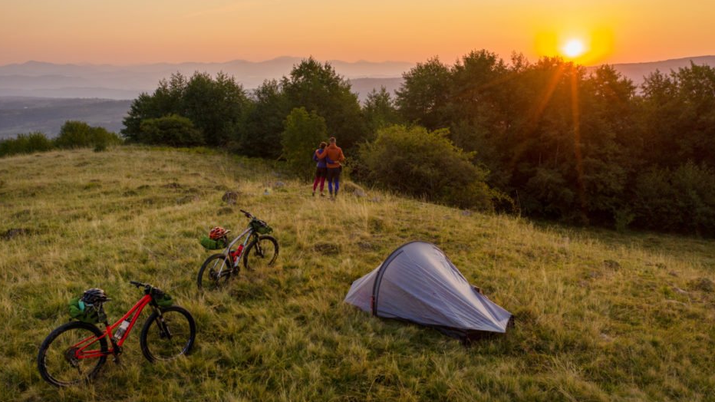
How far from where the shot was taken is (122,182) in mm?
20270

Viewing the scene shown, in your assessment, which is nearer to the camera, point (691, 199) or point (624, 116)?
point (691, 199)

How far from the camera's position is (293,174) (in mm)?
32520

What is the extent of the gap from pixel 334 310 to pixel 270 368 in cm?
183

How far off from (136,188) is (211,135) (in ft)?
126

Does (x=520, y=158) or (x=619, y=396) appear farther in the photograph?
(x=520, y=158)

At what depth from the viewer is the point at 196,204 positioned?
49.5 ft

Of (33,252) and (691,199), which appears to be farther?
(691,199)

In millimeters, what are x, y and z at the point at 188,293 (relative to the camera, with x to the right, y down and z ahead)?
(-3207, 1756, 7420)

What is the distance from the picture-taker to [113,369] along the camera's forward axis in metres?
5.27

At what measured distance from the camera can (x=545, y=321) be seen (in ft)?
22.7

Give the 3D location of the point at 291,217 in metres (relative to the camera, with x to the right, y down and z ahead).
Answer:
(-2.13, 0.54, 12.71)

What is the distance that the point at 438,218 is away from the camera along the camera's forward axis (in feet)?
46.1

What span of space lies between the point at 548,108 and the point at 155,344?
3570 cm

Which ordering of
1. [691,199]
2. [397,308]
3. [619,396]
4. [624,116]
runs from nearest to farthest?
[619,396], [397,308], [691,199], [624,116]

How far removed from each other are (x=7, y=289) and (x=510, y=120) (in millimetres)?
37635

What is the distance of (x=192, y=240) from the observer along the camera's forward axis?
1042cm

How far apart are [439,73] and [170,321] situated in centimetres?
4084

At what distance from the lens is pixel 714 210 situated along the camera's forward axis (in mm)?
28395

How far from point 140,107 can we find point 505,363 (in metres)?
62.7

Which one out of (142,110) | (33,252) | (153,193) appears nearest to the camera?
(33,252)

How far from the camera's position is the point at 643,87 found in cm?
3809

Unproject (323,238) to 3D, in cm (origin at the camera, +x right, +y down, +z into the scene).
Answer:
(-94, 105, 1078)
